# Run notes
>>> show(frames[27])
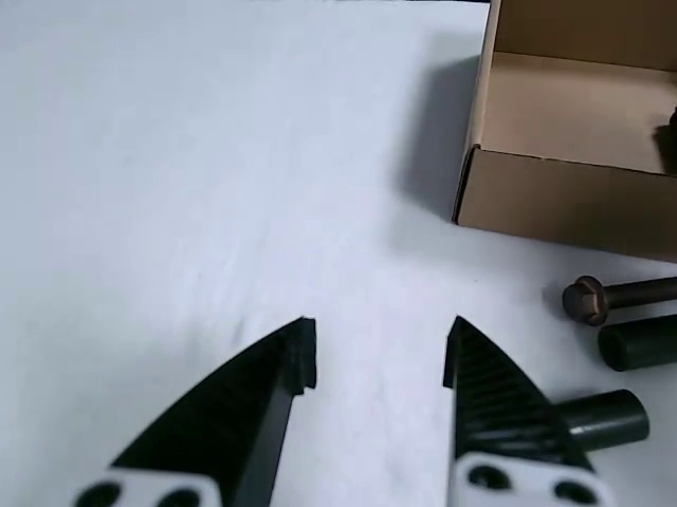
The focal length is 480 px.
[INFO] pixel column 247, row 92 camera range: 31.2 centimeters
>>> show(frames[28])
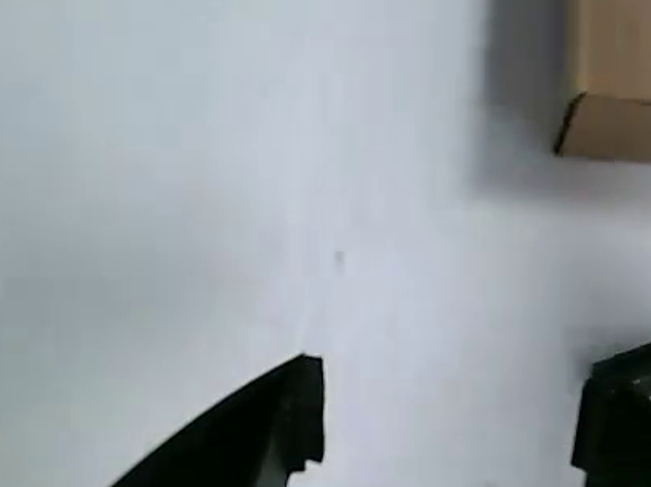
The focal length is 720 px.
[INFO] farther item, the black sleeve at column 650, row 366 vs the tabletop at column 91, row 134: the tabletop
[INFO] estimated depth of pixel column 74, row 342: 30.2 centimeters
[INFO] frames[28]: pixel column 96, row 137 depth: 33.3 centimeters
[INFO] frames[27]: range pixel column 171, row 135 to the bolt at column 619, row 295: 25.2 centimeters
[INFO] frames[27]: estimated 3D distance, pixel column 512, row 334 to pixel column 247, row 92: 22.1 centimeters
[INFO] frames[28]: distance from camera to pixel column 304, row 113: 32.2 centimeters
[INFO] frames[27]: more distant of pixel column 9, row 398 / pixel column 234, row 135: pixel column 234, row 135
